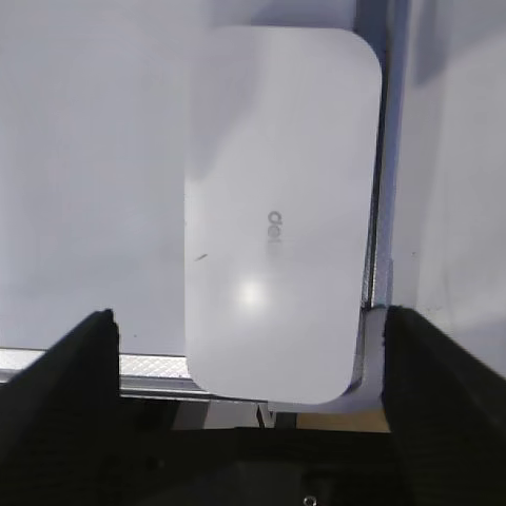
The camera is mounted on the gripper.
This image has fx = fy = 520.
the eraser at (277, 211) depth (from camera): 17 cm
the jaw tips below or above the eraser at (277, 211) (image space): below
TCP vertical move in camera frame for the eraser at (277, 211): up
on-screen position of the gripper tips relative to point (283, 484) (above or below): above
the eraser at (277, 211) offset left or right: 1 cm right
